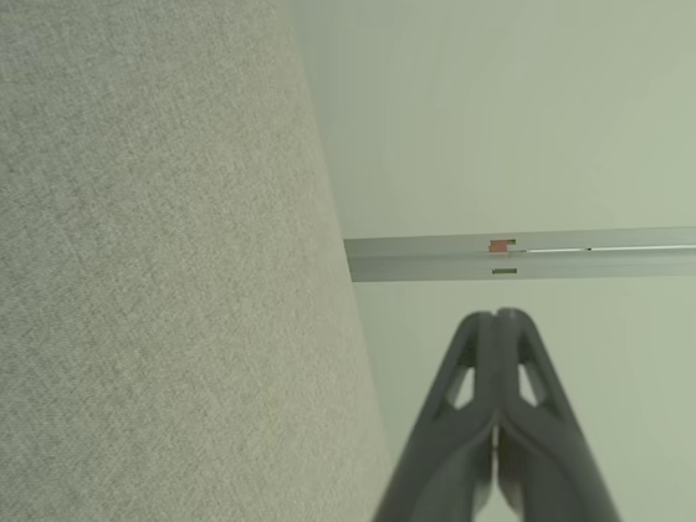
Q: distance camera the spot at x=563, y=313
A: Approximately 81.8 centimetres.
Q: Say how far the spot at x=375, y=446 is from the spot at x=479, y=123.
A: Approximately 40.3 centimetres.
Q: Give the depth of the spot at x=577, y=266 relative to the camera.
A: Approximately 77.1 centimetres.
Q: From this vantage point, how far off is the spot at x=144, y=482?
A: Approximately 24.9 centimetres.
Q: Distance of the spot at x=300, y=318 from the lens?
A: Approximately 39.6 centimetres.
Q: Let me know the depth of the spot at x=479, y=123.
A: Approximately 73.2 centimetres.
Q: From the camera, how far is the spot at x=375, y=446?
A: Approximately 56.4 centimetres.
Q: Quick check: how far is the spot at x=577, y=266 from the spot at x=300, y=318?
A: Approximately 50.3 centimetres.
